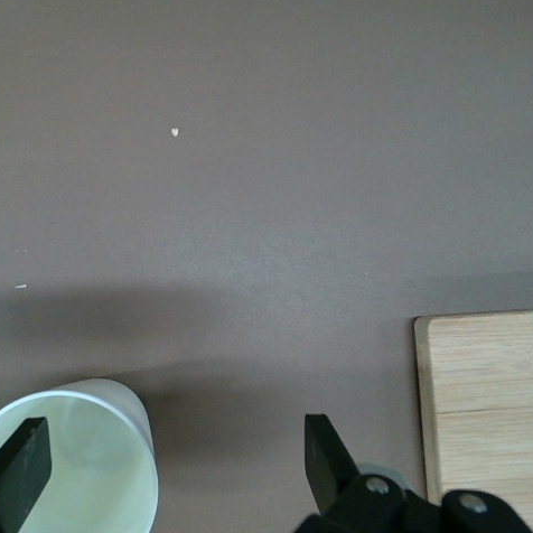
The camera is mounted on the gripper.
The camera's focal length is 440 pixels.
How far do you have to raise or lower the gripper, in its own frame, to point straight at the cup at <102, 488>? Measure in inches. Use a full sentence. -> The TCP, moving up or down in the end effector's frame to center on the cup at <102, 488>, needs to go 2.6 inches down.
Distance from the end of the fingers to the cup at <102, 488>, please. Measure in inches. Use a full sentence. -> Distance from the claw tips to the cup at <102, 488> is estimated at 3.9 inches.
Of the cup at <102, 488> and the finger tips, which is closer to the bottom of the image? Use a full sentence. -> The cup at <102, 488> is nearer the bottom of the image than the finger tips.
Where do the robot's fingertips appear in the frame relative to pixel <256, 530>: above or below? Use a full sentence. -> In the frame, the robot's fingertips are above pixel <256, 530>.
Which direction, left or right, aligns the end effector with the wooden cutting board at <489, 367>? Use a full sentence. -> Aligning the TCP with the wooden cutting board at <489, 367> requires a shift to the right.
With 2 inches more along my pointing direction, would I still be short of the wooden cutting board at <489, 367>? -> yep
